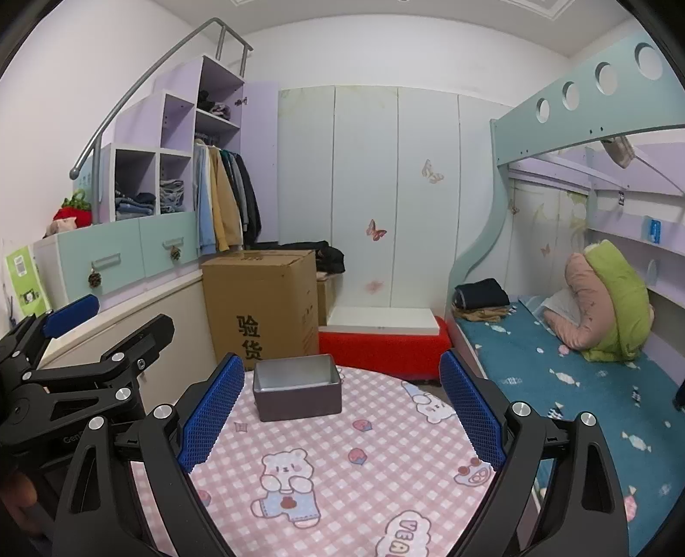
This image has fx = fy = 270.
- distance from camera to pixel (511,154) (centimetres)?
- 115.9 centimetres
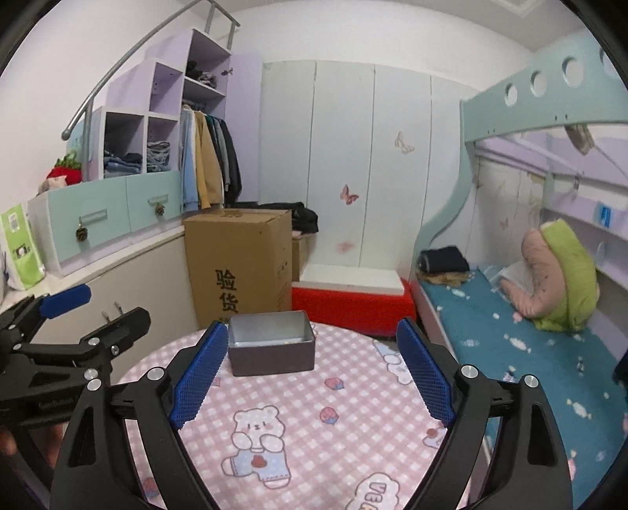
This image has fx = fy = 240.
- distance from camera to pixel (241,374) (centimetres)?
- 36.7 centimetres
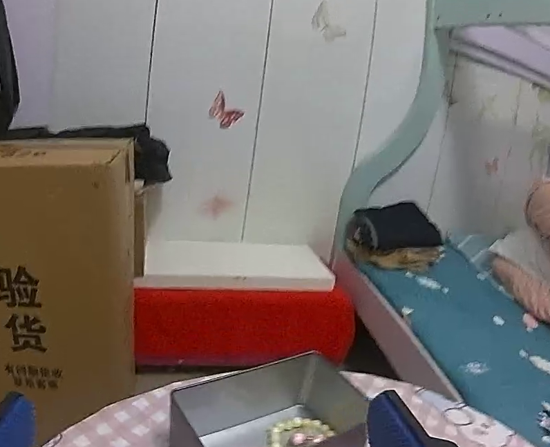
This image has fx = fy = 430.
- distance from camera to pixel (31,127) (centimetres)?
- 127.5 centimetres
